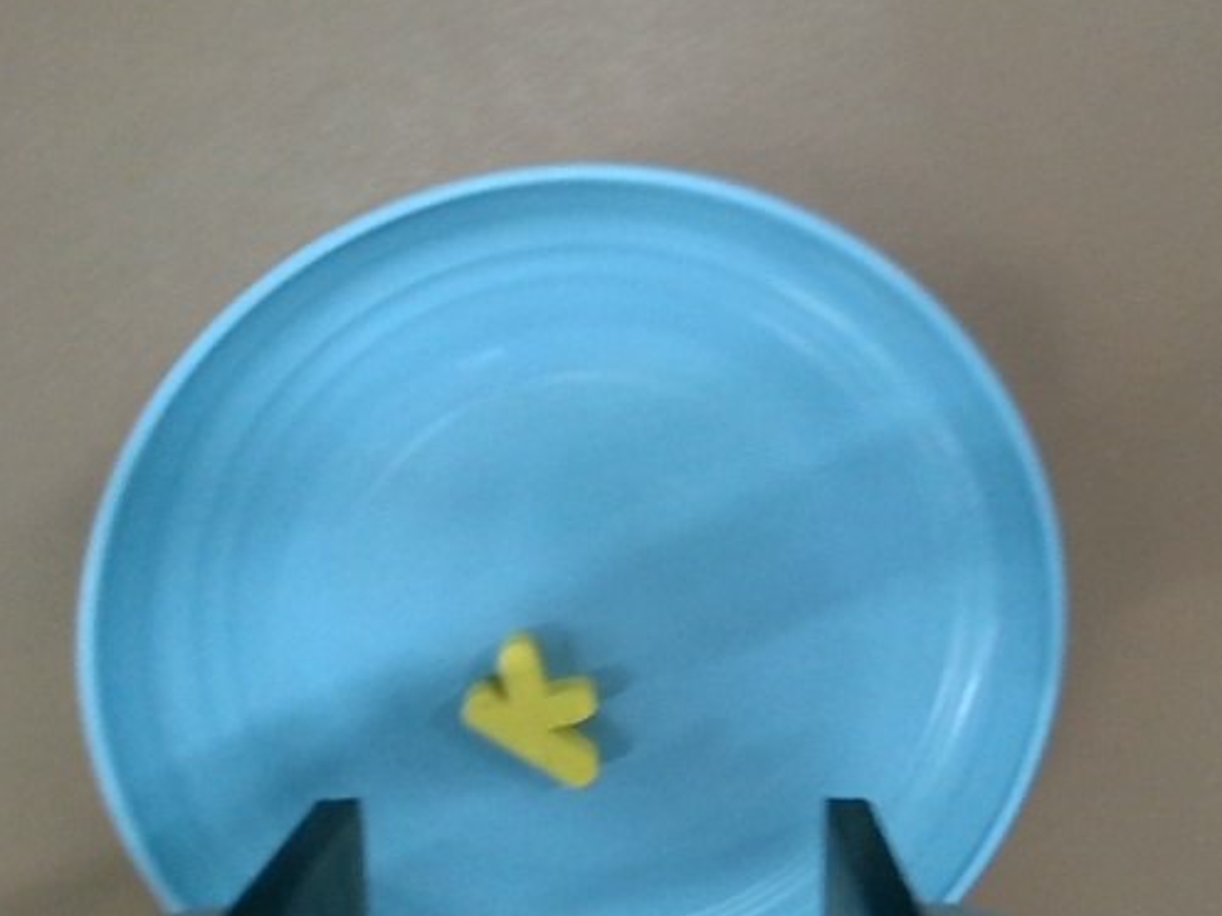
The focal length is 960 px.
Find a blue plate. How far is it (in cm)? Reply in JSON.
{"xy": [351, 364], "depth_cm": 19.0}
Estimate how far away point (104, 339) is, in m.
0.192
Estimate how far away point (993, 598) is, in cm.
21.0
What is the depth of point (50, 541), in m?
0.198
